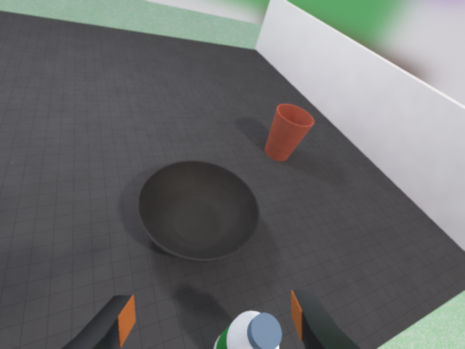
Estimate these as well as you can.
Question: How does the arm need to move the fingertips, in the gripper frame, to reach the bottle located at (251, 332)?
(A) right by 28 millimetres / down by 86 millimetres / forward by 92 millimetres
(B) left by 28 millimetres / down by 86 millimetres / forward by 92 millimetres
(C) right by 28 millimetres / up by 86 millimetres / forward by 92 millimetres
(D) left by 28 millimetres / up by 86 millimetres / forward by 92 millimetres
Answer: A

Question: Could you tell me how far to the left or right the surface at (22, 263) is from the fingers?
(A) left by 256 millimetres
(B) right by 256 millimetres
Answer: A

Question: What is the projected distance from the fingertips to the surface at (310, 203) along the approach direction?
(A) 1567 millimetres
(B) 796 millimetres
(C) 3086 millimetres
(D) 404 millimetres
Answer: D

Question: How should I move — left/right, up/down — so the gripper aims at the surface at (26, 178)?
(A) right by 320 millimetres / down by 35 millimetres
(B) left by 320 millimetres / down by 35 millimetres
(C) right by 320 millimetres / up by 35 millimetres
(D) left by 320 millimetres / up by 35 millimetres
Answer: D

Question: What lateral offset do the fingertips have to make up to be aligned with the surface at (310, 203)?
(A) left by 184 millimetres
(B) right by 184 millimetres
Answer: B

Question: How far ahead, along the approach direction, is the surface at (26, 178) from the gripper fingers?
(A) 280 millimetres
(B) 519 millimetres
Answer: A

